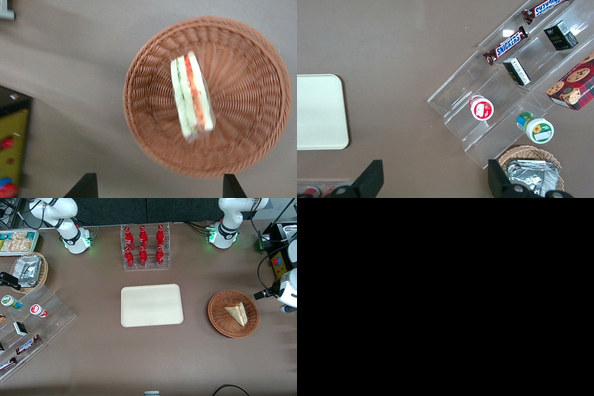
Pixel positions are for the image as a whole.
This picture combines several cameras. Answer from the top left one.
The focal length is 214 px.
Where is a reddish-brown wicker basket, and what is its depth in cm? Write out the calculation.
Location: (248, 83)
Edge pixels: (138, 141), (277, 52)
Size in pixels = sqrt((277 - 138)**2 + (141 - 52)**2) = 165 px
Real size ~ 28.9 cm
Distance from the camera = focal length * real size / size in pixels = 214 * 28.9 / 165 = 37.5 cm
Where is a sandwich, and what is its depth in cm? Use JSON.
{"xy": [192, 97], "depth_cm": 33.3}
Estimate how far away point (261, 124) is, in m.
0.404
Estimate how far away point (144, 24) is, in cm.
39.9
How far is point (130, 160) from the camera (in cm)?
48.3
